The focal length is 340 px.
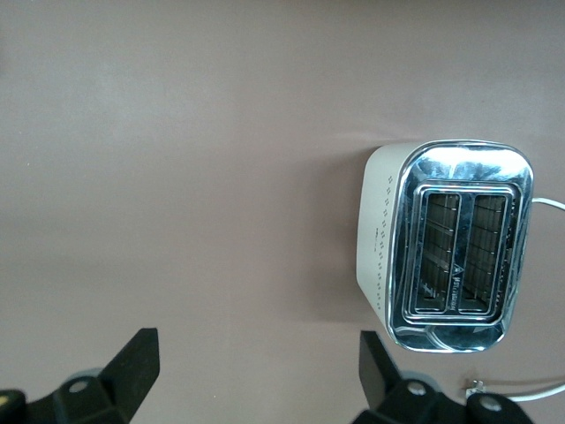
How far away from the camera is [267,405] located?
0.608 meters

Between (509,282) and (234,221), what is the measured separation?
38.0 centimetres

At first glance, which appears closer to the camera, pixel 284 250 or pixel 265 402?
pixel 284 250

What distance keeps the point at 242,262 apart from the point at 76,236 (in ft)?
0.886

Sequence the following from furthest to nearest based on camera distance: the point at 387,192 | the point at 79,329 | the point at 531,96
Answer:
the point at 79,329 > the point at 531,96 > the point at 387,192

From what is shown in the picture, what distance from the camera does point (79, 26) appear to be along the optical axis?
491 mm

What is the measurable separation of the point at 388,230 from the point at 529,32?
397 millimetres

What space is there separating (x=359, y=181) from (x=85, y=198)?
434 millimetres

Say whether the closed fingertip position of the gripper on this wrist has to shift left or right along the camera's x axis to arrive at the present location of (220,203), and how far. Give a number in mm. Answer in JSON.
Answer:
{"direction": "left", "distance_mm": 92}

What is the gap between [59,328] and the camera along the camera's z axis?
0.572 m

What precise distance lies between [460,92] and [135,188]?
524 millimetres

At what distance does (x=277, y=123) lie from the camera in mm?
521

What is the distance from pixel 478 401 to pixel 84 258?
595mm

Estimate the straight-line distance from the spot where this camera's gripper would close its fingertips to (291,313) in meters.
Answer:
0.428

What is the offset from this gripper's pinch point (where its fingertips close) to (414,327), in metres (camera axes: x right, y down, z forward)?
(0.161, 0.073, 0.232)

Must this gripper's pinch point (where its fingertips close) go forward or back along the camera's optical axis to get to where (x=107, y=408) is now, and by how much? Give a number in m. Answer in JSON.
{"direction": "back", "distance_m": 0.069}

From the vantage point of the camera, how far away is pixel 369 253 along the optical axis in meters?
0.469

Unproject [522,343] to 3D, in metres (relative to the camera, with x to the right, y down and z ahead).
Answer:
(0.419, 0.229, 0.598)

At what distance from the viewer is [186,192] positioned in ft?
1.762

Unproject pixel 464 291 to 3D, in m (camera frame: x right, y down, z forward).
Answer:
(0.216, 0.094, 0.408)

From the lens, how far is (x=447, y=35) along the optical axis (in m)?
0.504

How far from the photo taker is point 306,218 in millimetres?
549

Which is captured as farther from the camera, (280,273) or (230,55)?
(280,273)

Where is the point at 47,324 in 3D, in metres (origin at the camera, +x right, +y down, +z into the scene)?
(-0.402, 0.188, 0.571)

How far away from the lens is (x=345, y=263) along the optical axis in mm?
564

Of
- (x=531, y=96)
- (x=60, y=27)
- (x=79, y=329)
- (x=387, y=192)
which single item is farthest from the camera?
(x=79, y=329)

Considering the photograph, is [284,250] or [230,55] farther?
[284,250]
